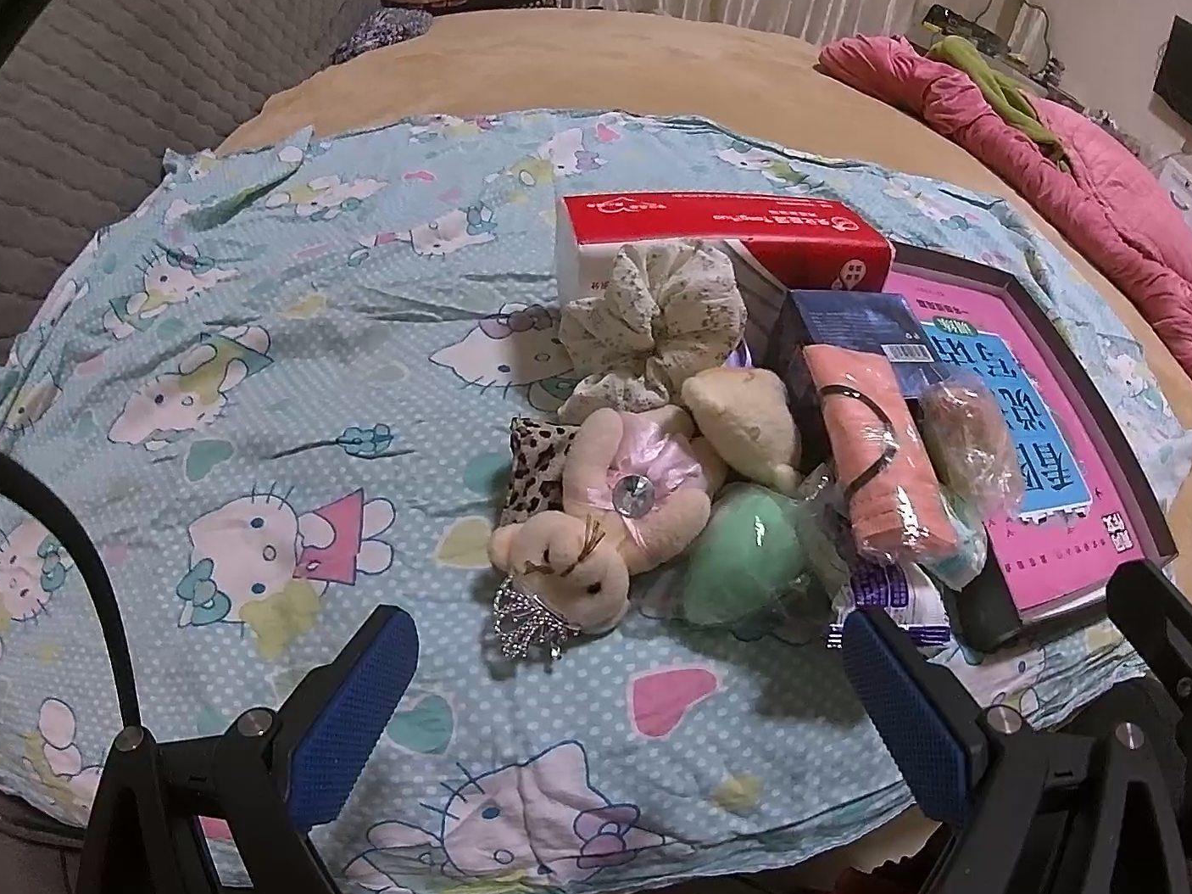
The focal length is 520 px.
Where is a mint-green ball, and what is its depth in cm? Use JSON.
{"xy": [744, 566], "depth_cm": 18.3}
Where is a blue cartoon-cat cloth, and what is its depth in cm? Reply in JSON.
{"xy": [273, 382], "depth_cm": 25.3}
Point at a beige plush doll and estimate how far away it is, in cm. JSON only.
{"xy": [739, 409], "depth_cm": 19.3}
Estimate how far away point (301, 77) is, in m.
0.691
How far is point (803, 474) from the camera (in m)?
0.202
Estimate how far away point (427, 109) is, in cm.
51.4
